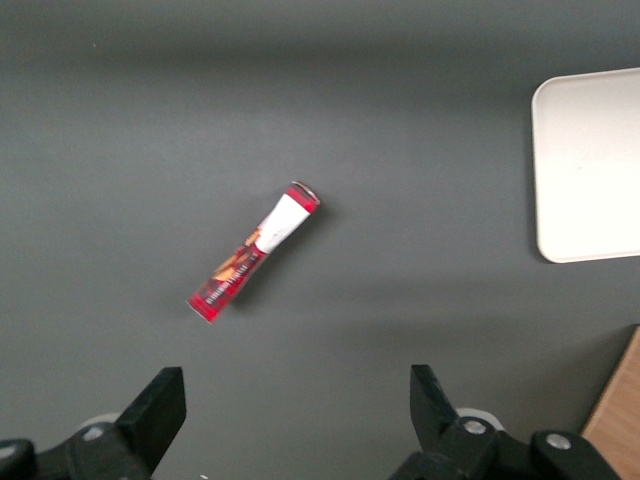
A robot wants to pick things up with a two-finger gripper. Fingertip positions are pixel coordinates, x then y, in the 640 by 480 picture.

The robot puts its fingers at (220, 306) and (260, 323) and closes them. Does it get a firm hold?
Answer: No

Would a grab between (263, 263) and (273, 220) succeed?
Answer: No

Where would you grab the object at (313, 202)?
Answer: [[242, 240], [269, 264]]

